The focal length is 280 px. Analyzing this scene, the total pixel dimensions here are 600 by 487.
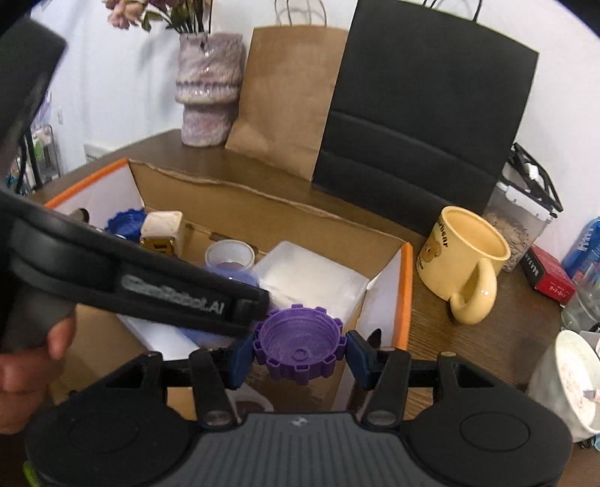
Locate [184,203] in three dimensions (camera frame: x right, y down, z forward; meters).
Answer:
(-0.128, -0.074, 0.280)

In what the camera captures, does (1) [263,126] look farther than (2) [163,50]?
No

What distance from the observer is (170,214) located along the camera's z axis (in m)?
0.255

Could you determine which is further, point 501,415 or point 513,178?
point 513,178

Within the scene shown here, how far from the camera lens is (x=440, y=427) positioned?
0.049 meters

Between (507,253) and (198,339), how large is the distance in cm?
31.2

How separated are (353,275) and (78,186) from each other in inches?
11.42

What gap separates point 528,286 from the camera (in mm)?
336

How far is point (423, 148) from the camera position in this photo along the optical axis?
313 millimetres

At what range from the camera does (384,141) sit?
13.16 inches

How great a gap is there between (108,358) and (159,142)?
50.6 cm

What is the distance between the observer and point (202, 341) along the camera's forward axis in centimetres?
18.8

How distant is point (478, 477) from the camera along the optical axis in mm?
32

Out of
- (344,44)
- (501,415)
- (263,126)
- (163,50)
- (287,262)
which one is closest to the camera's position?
(501,415)

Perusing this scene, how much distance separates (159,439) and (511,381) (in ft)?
1.003

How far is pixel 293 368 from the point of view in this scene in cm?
12.1

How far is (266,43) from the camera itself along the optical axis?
369 millimetres

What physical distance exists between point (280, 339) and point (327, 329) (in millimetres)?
26

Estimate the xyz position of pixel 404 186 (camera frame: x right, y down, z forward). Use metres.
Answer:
(0.142, -0.115, 0.354)

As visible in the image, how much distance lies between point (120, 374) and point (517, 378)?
0.328 m

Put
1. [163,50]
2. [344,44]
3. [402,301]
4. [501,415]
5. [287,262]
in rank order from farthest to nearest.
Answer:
1. [163,50]
2. [344,44]
3. [287,262]
4. [402,301]
5. [501,415]

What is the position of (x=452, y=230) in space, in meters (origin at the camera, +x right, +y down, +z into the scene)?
(0.150, -0.040, 0.249)

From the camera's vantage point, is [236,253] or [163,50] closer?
[236,253]
